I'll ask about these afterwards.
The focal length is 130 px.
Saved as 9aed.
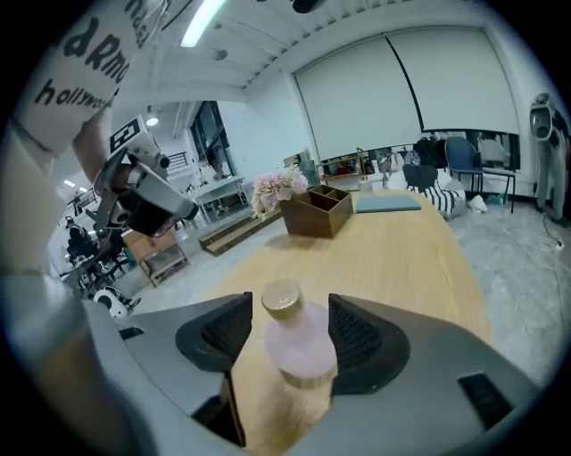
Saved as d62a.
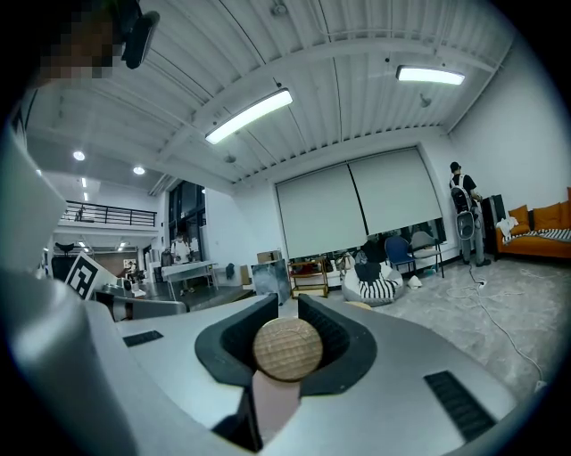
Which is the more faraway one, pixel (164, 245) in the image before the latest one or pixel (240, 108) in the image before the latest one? Pixel (240, 108) in the image before the latest one
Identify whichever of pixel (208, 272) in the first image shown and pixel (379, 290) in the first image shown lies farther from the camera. Pixel (208, 272) in the first image shown
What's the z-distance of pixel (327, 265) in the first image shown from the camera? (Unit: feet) Approximately 0.8 feet
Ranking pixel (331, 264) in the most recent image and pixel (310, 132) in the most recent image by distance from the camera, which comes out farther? Pixel (331, 264) in the most recent image
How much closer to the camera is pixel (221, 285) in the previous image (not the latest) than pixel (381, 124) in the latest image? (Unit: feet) 5.4 feet
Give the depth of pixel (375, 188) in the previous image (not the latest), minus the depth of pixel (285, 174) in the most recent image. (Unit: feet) -3.7 feet
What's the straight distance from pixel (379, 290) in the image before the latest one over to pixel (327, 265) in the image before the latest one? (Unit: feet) Approximately 0.4 feet
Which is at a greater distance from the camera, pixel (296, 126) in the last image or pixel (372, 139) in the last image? Pixel (372, 139) in the last image
